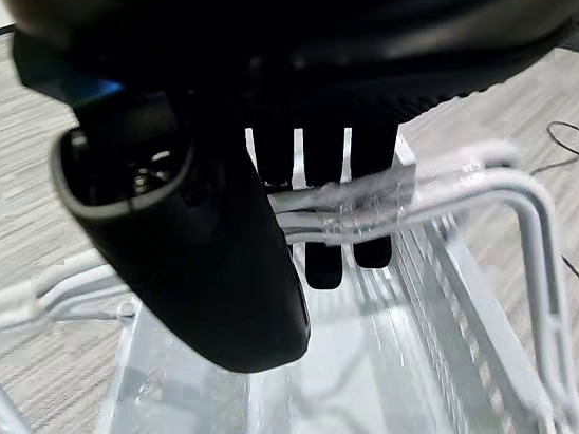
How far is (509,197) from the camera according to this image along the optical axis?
0.413 feet

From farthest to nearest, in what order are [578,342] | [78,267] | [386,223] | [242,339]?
[578,342] > [78,267] > [386,223] > [242,339]

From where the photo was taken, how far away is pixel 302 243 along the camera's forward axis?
0.386 ft

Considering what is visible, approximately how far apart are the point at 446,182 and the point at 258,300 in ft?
0.275

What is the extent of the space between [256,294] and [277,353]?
2.3cm

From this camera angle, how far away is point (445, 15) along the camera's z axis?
47mm

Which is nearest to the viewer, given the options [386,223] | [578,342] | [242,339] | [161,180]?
[161,180]

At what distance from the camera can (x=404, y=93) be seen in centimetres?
6.0

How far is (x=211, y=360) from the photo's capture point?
3.11 inches

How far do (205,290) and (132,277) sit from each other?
0.53 inches

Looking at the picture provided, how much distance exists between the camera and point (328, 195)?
0.318 ft

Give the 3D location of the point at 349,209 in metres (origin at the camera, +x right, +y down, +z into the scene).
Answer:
(0.018, -0.002, 0.098)

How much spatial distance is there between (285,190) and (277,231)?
0.108 ft

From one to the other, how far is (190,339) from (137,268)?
0.024 meters

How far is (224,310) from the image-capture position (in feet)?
0.223

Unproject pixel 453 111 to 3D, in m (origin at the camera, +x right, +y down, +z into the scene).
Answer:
(0.674, -0.433, 1.304)

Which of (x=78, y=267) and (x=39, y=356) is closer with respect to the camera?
(x=78, y=267)

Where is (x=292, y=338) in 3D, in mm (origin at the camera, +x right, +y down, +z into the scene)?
(1, 32, 83)

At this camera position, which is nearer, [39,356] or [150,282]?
[150,282]

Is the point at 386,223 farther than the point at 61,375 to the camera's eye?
No

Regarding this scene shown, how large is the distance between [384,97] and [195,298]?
0.054m

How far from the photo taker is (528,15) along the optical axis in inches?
1.91

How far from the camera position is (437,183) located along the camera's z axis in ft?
0.373
